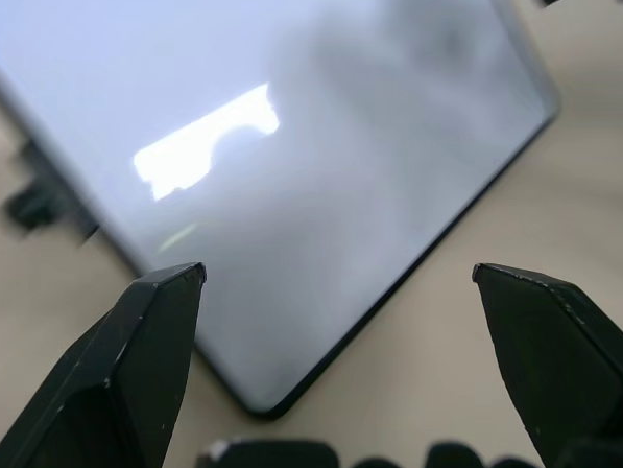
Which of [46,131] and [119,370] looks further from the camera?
[46,131]

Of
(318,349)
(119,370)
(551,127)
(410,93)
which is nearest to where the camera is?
(119,370)

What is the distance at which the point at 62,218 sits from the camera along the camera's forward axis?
12.2 cm

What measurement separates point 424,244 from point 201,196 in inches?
3.96

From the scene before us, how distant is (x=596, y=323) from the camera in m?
0.068

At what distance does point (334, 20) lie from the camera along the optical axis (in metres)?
0.179

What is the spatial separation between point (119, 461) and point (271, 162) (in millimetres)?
114

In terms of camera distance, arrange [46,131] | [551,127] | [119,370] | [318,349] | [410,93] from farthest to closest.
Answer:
1. [551,127]
2. [410,93]
3. [318,349]
4. [46,131]
5. [119,370]

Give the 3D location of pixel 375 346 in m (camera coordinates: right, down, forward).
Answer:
(0.027, 0.048, 0.174)

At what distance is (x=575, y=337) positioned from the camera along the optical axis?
6.8 cm

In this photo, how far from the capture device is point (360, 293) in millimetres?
168

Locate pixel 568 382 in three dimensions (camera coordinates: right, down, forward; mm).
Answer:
(44, 25, 70)

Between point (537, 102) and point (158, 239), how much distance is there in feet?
0.750

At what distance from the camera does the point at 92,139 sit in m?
0.129

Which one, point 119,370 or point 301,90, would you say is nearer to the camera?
point 119,370

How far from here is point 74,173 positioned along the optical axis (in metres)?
0.125

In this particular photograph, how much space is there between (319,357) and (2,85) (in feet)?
0.441

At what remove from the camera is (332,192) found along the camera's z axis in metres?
0.169

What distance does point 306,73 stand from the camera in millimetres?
169

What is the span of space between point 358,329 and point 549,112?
217 mm

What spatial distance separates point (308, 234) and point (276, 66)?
0.221ft

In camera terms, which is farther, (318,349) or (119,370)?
(318,349)

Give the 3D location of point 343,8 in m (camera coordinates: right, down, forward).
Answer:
(0.014, -0.099, 0.182)
